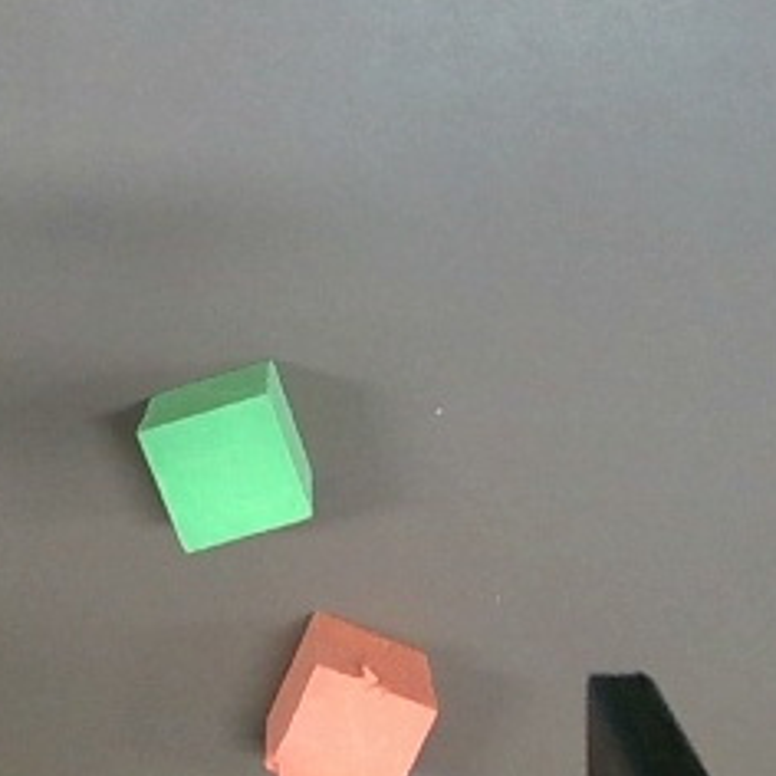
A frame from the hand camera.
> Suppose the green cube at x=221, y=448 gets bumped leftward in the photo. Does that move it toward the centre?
No.
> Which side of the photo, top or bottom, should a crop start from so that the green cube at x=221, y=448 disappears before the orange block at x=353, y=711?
Top.
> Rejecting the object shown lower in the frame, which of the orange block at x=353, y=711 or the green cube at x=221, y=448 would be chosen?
The green cube.
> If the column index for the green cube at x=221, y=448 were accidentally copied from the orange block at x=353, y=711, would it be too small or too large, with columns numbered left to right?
Too large.
